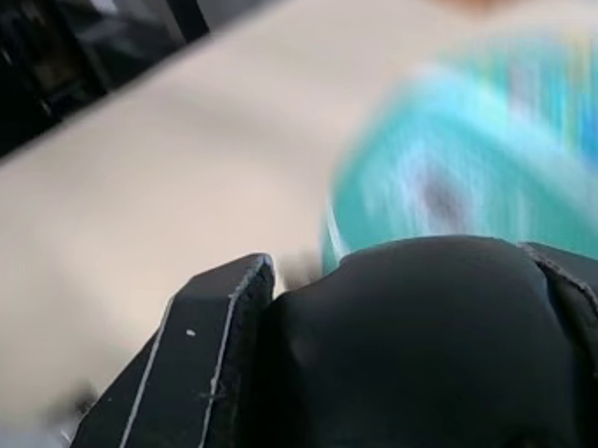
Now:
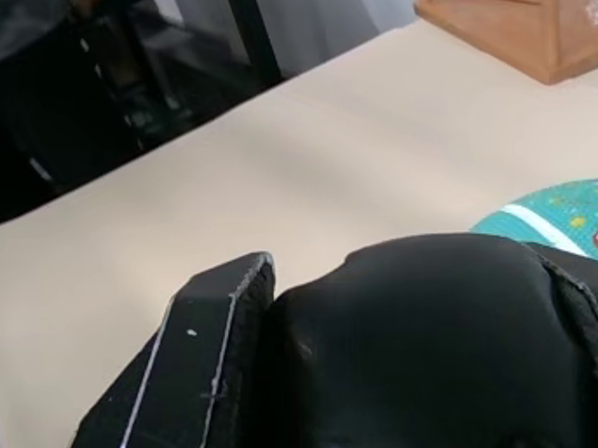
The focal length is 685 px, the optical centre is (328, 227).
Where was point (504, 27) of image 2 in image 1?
out of view
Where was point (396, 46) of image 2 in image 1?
out of view
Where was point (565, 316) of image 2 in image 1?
on the gripper
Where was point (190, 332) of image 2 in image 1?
on the gripper
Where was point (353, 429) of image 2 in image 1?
on the gripper
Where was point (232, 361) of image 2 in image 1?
on the gripper
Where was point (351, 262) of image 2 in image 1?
on the gripper
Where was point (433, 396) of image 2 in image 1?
on the gripper
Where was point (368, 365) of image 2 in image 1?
on the gripper
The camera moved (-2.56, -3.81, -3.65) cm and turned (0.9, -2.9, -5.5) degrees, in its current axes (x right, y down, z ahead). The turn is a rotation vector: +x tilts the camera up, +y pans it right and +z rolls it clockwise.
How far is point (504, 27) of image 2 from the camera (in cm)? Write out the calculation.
Same point in image 1: out of view, so can't triangulate
Depth by eye ~ 76.1 cm
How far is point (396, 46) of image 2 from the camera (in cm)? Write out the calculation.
Same point in image 1: out of view, so can't triangulate
Depth by eye ~ 84.5 cm
